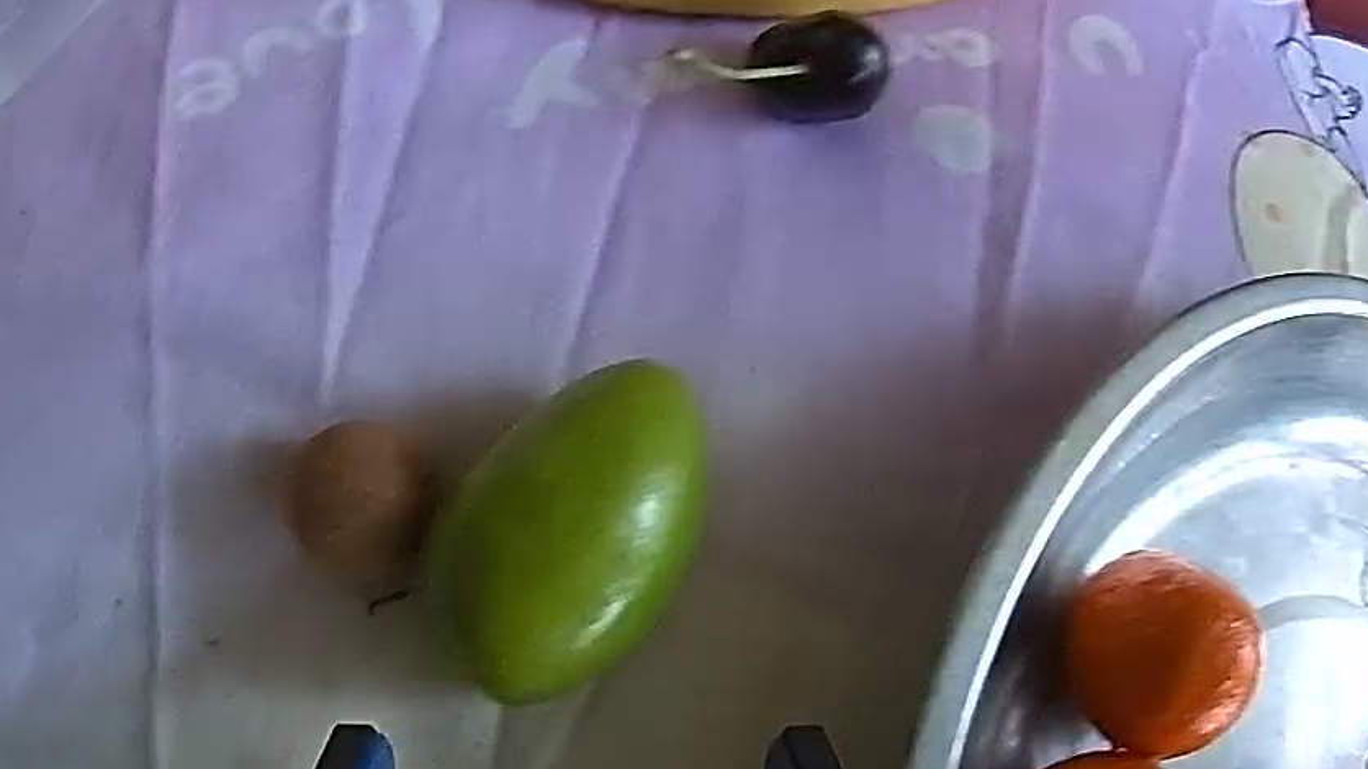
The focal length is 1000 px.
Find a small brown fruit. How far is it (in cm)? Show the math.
Pixel: (362, 475)
Endpoints: (360, 421), (360, 581)
Apparent span = 581 - 421 = 160 px
Actual span: about 2.4 cm
Distance = focal length * actual span / apparent span = 1000 * 2.4 / 160 = 15.0 cm
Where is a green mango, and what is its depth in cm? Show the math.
Pixel: (562, 548)
Endpoints: (454, 642), (702, 424)
Apparent span = sqrt((702 - 454)^2 + (642 - 424)^2) = 330 px
Actual span: about 4.8 cm
Distance = focal length * actual span / apparent span = 1000 * 4.8 / 330 = 14.5 cm
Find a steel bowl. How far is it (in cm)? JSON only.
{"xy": [1316, 439], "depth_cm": 17.1}
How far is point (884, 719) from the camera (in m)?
0.159
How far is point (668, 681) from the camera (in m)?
0.160
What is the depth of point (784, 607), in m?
0.163
